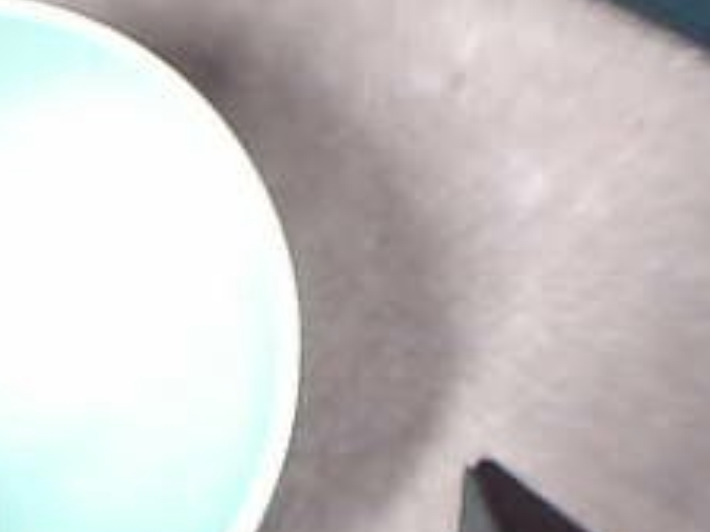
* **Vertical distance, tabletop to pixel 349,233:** 0 millimetres
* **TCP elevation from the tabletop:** 148 millimetres
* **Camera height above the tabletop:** 274 millimetres
